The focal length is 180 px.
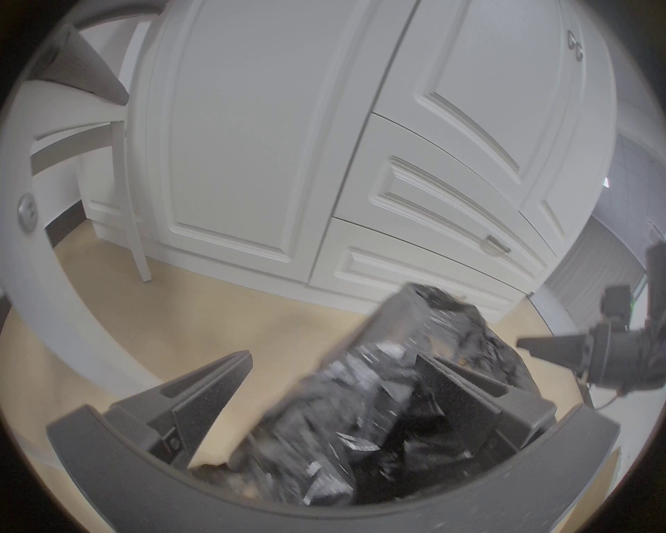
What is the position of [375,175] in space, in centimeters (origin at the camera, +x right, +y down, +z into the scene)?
(7.1, -15.0, 27.2)

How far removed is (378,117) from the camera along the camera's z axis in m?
0.213

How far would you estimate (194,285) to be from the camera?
0.395 m

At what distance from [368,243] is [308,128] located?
23.2 cm

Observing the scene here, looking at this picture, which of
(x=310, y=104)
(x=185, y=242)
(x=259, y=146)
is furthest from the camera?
(x=185, y=242)

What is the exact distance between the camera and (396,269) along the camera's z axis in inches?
15.80

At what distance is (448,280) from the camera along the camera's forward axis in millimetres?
424

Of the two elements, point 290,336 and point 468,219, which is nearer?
point 468,219

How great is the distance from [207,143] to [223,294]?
34.1cm

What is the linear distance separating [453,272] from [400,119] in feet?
1.200

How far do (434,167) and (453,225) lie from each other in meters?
0.131

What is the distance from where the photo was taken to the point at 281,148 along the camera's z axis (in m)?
0.244

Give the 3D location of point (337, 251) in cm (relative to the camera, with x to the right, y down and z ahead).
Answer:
(0.9, -3.3, 36.9)

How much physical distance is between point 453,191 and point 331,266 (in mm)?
290

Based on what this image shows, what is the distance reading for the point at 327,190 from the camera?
0.290 m

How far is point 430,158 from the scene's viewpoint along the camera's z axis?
24.7 cm

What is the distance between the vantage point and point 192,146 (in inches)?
8.86

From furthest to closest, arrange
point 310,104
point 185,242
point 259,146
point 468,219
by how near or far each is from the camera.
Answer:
point 185,242
point 468,219
point 259,146
point 310,104

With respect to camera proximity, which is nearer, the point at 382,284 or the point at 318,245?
the point at 318,245

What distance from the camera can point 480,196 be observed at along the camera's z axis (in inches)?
10.97

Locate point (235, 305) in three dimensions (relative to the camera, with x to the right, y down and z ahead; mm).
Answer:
(-240, 95, 404)

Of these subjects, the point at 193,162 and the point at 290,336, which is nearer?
the point at 193,162

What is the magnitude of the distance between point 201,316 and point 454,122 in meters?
0.625
